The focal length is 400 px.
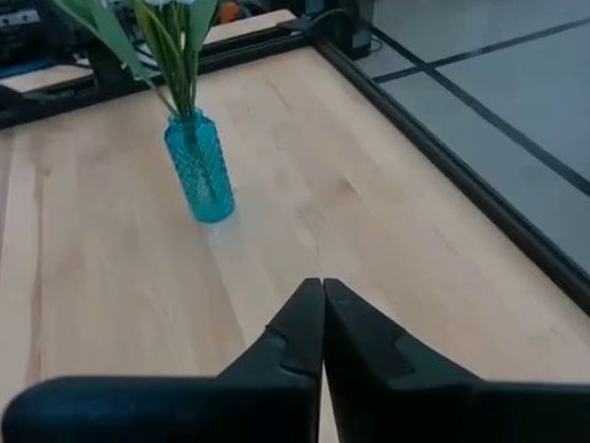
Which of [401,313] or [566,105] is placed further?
[566,105]

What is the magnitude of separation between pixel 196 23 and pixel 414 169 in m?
0.312

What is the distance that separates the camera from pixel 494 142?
71.68 inches

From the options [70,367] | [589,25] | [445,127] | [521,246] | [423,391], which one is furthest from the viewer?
[589,25]

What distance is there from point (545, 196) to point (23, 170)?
1.719m

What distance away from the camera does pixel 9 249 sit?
18.35 inches

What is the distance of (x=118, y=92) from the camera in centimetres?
67.5

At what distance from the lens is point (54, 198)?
1.707 ft

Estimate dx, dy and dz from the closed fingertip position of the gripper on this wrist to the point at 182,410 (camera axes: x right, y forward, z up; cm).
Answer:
(-1.8, -7.5, 0.3)

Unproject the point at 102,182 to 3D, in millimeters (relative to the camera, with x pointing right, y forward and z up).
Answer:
(-263, 534, 53)

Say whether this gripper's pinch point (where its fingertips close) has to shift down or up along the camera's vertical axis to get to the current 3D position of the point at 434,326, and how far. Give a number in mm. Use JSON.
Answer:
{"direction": "down", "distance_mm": 78}

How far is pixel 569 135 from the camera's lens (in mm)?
1811

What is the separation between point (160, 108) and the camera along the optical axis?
64.6cm

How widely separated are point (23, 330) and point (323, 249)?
0.320m

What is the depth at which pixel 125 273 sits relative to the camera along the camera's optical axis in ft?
1.411

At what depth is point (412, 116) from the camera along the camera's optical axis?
21.69 inches

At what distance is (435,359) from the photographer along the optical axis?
6.4cm

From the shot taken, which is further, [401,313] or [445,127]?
[445,127]

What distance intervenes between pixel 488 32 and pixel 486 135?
108.4cm

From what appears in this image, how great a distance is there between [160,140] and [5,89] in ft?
0.873

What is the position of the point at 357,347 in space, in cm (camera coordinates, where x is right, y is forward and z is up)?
(1.1, 7.0, -2.2)

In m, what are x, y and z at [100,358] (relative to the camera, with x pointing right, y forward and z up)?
(-0.184, 0.367, -0.130)

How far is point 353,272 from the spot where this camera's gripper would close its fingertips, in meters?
0.310

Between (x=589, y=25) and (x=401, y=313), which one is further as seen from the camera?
(x=589, y=25)

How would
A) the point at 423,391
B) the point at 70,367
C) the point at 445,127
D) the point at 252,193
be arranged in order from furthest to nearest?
1. the point at 445,127
2. the point at 252,193
3. the point at 70,367
4. the point at 423,391

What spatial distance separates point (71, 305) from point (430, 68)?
235.2 cm

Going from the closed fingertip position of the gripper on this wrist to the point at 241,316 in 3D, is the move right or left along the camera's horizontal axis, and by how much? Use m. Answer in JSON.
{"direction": "left", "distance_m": 0.061}
